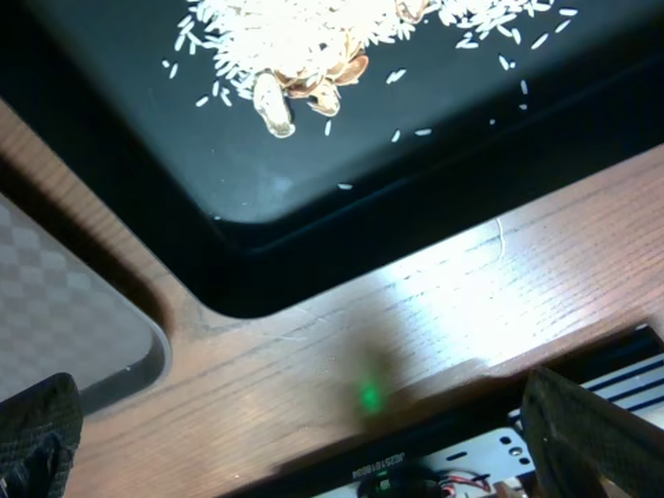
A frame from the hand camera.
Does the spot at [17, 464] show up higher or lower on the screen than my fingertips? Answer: lower
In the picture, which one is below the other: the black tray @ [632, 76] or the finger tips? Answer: the finger tips
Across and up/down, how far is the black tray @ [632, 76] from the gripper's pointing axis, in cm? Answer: right by 13.8 centimetres / up by 5.9 centimetres
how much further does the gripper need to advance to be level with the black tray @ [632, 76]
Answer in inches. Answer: 4.8 inches
